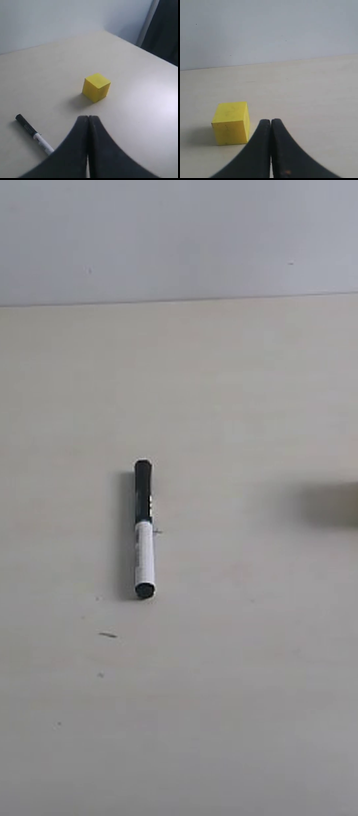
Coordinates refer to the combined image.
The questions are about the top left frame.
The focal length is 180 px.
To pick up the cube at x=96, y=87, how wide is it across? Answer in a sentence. The real-world width of the cube at x=96, y=87 is close to 9.1 centimetres.
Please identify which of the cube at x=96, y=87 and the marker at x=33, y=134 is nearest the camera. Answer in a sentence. Out of the cube at x=96, y=87 and the marker at x=33, y=134, closest to the camera is the marker.
